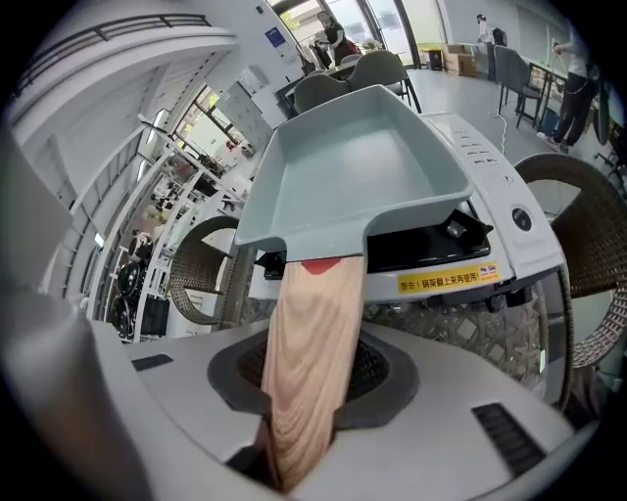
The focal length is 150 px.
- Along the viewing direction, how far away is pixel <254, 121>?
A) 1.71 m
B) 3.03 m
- B
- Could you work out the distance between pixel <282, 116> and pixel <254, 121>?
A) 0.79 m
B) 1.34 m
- A
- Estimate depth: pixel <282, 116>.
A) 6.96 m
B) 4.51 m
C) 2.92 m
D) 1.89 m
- C
